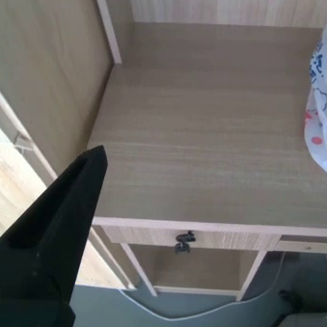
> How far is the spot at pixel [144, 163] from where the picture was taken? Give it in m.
approximately 0.493 m
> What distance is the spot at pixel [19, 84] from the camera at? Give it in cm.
approximately 38.1 cm
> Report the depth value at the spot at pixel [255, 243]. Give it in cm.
approximately 51.7 cm
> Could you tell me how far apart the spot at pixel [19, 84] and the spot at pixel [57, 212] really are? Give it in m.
approximately 0.330 m
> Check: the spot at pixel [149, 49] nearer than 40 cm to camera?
no
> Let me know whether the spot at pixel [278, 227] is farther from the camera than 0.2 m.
yes
